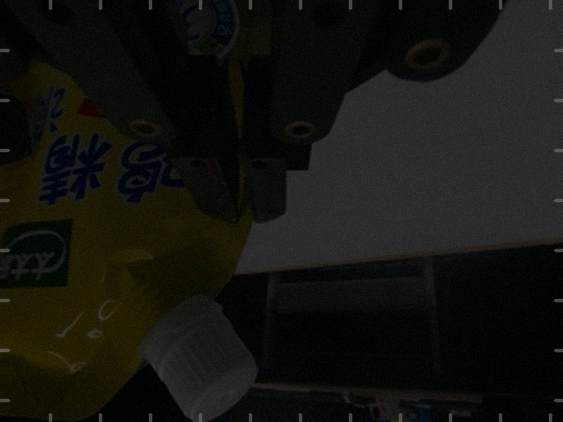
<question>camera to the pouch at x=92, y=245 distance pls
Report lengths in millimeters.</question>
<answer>104 millimetres</answer>
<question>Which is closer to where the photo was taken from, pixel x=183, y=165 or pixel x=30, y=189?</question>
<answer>pixel x=183, y=165</answer>
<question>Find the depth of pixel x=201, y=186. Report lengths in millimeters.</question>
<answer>89 millimetres</answer>
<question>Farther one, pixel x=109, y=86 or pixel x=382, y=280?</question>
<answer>pixel x=382, y=280</answer>
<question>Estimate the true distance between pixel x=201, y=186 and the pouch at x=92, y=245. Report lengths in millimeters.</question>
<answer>39 millimetres</answer>
